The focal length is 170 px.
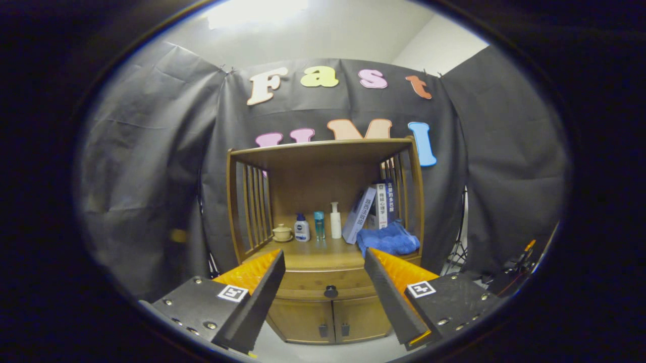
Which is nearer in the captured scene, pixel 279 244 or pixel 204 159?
pixel 279 244

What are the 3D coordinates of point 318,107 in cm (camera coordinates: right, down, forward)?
(-4.4, -51.3, 80.8)

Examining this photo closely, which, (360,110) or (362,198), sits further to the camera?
(360,110)

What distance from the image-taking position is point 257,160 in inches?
20.26

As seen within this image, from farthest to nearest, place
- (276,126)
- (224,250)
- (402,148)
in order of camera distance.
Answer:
(276,126) → (224,250) → (402,148)

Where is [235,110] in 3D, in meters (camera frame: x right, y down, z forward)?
(-0.543, -0.533, 0.775)

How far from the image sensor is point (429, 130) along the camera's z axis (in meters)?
0.84

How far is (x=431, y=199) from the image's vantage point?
816 mm

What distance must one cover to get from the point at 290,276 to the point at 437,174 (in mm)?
960

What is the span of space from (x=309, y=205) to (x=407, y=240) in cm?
47.6

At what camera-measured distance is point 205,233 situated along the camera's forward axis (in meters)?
0.64

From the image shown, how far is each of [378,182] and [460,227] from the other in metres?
0.89

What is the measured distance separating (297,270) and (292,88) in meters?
1.04

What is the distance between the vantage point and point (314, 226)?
2.453ft

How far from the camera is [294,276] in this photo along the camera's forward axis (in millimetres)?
386

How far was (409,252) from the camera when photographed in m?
0.39

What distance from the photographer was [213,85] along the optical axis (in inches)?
26.22
